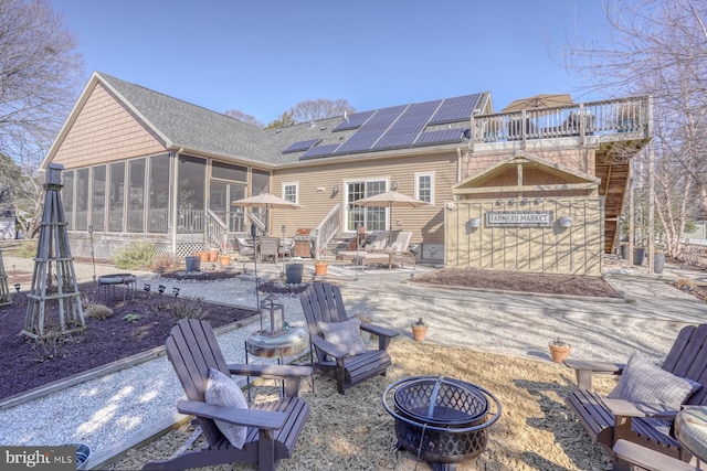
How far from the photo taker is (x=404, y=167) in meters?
12.6

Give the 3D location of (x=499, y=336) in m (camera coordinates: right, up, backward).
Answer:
(1.95, -1.36, -4.60)

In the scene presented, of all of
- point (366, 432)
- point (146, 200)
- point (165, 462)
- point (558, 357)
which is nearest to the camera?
point (165, 462)

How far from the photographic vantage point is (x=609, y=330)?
484cm

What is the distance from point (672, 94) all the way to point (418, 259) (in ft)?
27.8

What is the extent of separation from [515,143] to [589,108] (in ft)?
6.99

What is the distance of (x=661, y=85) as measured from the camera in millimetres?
4566

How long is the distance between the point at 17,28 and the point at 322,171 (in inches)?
576

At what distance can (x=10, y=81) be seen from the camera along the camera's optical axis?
1555 cm

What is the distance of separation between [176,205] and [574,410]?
41.3ft

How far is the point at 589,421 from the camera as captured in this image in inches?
86.2

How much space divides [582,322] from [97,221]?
17404 millimetres

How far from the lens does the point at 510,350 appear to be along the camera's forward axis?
4070mm

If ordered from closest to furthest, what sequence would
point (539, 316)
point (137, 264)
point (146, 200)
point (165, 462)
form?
point (165, 462) → point (539, 316) → point (137, 264) → point (146, 200)

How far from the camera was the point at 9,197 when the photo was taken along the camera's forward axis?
21.2 meters

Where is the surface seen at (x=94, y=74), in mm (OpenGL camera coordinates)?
(-10423, 6489, -13852)

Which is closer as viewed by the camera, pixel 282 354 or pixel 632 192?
pixel 282 354

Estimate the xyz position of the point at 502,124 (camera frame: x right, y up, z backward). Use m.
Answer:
(4.90, 3.68, -11.34)

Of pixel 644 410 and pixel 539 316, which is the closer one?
pixel 644 410

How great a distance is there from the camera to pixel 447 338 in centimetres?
456

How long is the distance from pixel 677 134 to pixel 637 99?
154 inches

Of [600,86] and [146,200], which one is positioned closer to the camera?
[600,86]

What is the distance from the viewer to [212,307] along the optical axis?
587 centimetres
